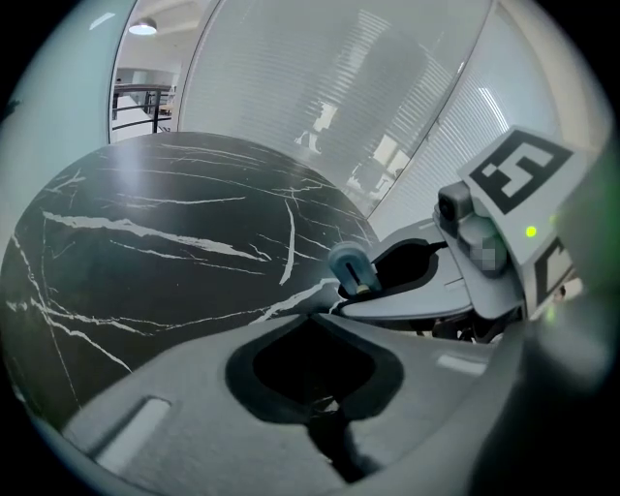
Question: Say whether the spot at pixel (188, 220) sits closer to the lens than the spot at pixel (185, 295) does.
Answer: No

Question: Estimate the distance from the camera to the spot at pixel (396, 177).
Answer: 24.5 in

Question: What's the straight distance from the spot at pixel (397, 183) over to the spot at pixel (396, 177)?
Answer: 1.2 in

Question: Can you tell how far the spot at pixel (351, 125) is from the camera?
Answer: 19.3 in

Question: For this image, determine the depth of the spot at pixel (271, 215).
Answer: 8.7 in

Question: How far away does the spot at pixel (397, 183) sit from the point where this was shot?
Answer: 25.1 in

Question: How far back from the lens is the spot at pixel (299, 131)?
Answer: 20.3 in

